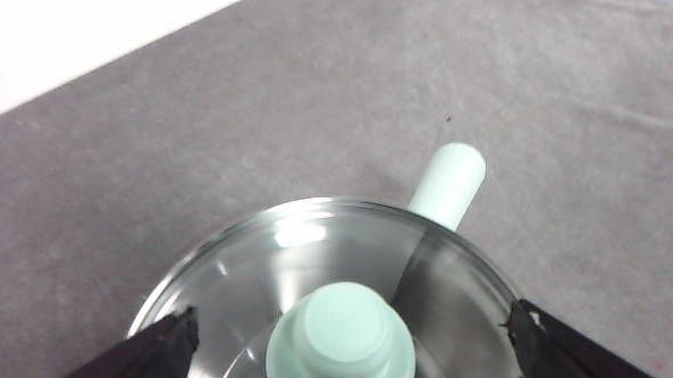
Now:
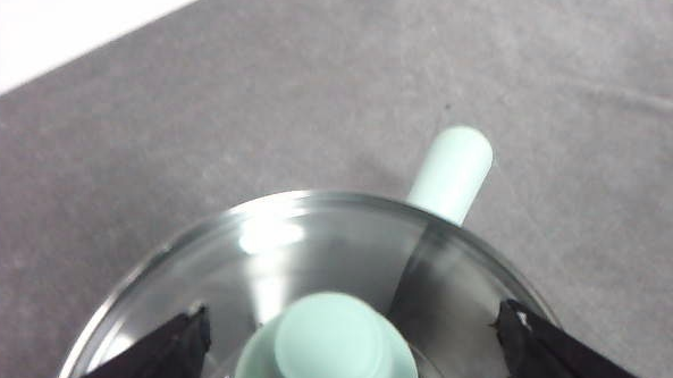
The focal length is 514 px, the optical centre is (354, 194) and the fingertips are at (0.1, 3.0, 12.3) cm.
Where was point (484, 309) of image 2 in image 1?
[473, 303]
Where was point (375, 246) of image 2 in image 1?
[380, 247]
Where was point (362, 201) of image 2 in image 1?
[371, 207]
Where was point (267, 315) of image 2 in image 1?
[288, 300]
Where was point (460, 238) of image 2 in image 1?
[455, 243]
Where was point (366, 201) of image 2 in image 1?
[374, 207]
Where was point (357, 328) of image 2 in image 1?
[369, 310]
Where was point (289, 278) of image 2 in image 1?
[306, 272]
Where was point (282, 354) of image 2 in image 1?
[309, 327]
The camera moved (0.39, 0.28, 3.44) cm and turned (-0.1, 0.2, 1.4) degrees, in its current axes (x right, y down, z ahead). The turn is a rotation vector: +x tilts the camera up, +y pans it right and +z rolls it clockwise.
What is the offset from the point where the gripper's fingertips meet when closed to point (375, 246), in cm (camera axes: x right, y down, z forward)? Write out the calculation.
In image 1: (380, 247)
Lens distortion: small
Corrected for the turn = (380, 247) rotated by (0.1, -0.2, -1.4) degrees = (379, 245)
Shift in x = 379 - 375 = 4 px, too small to triangulate
Depth by eye: about 19.3 cm
Right of the camera = (x - centre x) * depth / focal length = (375 - 354) * 19.3 / 514 = 0.8 cm
Down from the camera = (y - centre y) * depth / focal length = (246 - 194) * 19.3 / 514 = 2.0 cm
From the fingertips = (right, down, depth) - fingertips = (0.8, 2.0, 19.3) - (0.1, 3.0, 12.3) = (0.7, -1.0, 7.0) cm
If I closed now, would that point be between the fingertips? no
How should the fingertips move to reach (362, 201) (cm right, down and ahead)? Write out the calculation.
In image 1: (371, 207)
Lens distortion: small
Corrected for the turn = (371, 207) rotated by (0.1, -0.2, -1.4) degrees = (370, 206)
Shift in x = 370 - 362 = 8 px, too small to triangulate
Depth by eye: about 19.8 cm
Right of the camera = (x - centre x) * depth / focal length = (362 - 354) * 19.8 / 514 = 0.3 cm
Down from the camera = (y - centre y) * depth / focal length = (201 - 194) * 19.8 / 514 = 0.3 cm
From the fingertips = (right, down, depth) - fingertips = (0.3, 0.3, 19.8) - (0.1, 3.0, 12.3) = (0.2, -2.7, 7.5) cm
If I closed now, would that point be between the fingertips? no
